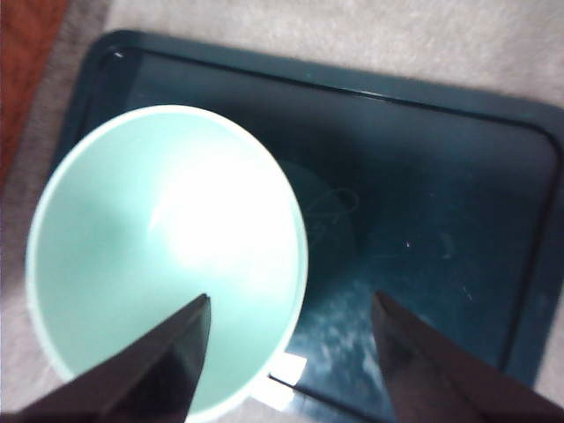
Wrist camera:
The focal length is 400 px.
Q: What's the depth of the surface at 410,350 in this frame in cm? Just the number.
A: 9.0
Q: What's the depth to the surface at 465,50 in cm? Just the number.
A: 18.5
Q: Give the depth of the surface at 241,124 relative to the camera. (Unit: cm) Just the number.
A: 21.1
Q: Estimate how far the surface at 330,374 lies from the surface at 486,211 in the physical scene. (Unit: cm) Just the number.
A: 10.2
Q: How far is the surface at 465,50 located from the surface at 337,123 in cm? Just the number.
A: 6.7
Q: depth from camera for the surface at 434,374
(Unit: cm) Just the number.
A: 7.9
